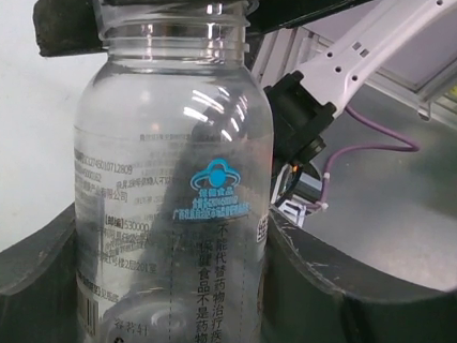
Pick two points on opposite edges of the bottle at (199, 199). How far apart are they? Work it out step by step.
Real size ≈ 4.7 cm
Edges: (75, 199), (269, 199)
Size in the image = 269 − 75 = 194 px
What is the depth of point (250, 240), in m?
0.099
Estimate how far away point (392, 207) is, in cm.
58.0
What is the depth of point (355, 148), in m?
0.614
